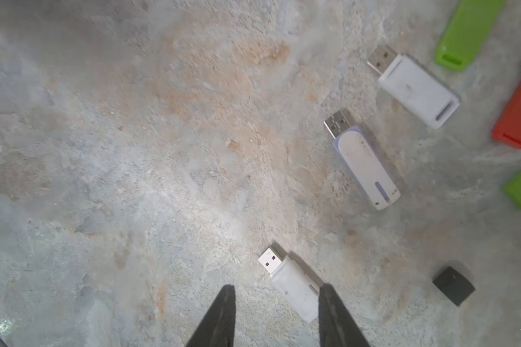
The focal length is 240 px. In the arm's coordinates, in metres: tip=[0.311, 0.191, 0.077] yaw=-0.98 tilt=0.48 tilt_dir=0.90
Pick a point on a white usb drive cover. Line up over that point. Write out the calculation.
White usb drive cover: pixel (355, 151)
Spot straight below the gripper: (293, 238)
Offset right in the image ≈ 0.038 m
Offset up in the image ≈ 0.055 m
Image right, in the arm's axes = (cos(yaw), sin(yaw)) = (cos(-0.98), sin(-0.98)) = (0.557, -0.830)
Image up, in the arm's axes = (-sin(yaw), cos(yaw)) = (0.830, 0.557)
Move = offset right * image right + offset up * image up = 0.038 * (0.557, -0.830) + 0.055 * (0.830, 0.557) = (0.067, -0.001) m
New position = tip + move = (0.311, 0.191) + (0.067, -0.001) = (0.378, 0.190) m
Distance to move = sqrt(0.067^2 + (-0.001)^2) = 0.067 m
Lined up before the move (within 0.02 m)? 0.067 >= 0.02, so no
